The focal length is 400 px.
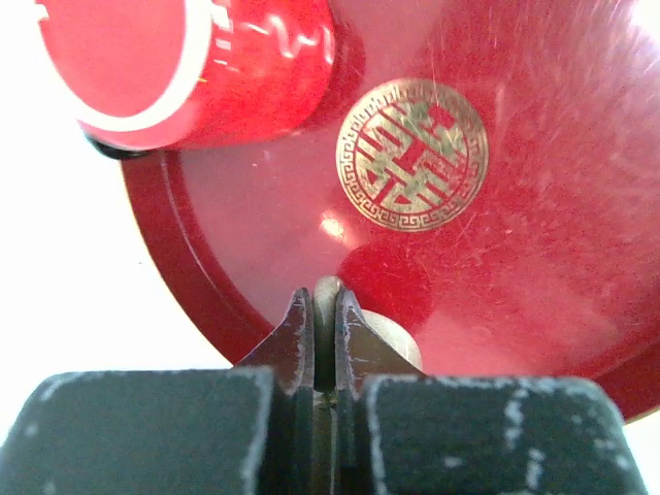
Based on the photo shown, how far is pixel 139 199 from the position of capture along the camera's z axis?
221 millimetres

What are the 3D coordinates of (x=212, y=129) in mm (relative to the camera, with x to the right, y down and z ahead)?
(-41, -42, 138)

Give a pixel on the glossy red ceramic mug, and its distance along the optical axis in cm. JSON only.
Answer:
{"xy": [206, 62], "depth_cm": 11.5}

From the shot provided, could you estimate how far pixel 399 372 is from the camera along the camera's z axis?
78mm

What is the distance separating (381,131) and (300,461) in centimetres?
15.8

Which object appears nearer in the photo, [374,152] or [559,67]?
[559,67]

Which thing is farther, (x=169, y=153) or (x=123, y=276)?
(x=123, y=276)

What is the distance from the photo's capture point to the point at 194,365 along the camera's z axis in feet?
0.922

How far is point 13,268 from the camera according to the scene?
0.273 meters

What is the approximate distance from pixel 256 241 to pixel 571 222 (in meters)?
0.160

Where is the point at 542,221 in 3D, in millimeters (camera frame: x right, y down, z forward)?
(95, -13, 182)

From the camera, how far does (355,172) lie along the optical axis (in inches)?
7.90

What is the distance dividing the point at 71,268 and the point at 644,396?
346 millimetres

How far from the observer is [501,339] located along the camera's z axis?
0.205 metres

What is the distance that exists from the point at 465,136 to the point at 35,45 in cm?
16.4

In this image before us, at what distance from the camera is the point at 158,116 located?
0.125 m

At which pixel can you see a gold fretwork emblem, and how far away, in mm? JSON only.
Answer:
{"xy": [411, 155], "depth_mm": 190}

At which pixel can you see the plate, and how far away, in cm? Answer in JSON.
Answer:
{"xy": [515, 299], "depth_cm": 19.7}

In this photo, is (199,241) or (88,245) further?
(88,245)

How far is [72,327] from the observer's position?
0.306m
